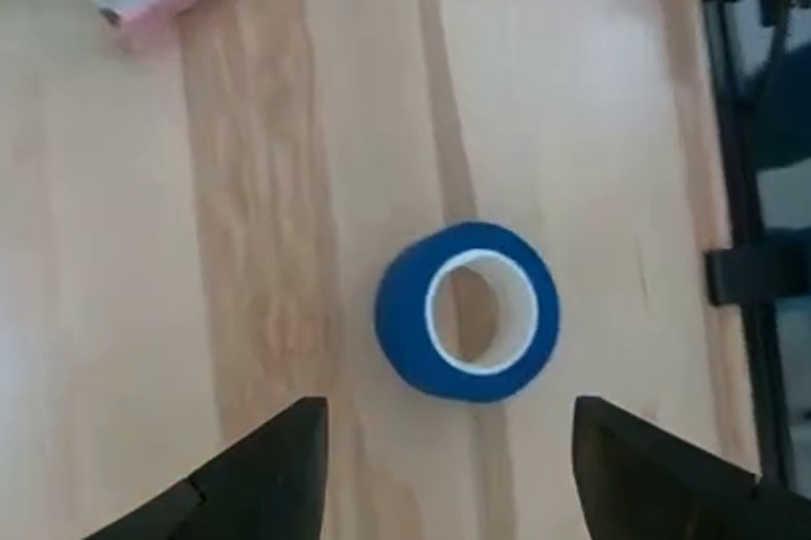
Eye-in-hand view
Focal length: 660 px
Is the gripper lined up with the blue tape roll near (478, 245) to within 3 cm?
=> Yep.
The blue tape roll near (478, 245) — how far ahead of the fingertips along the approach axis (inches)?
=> Still 4.9 in.
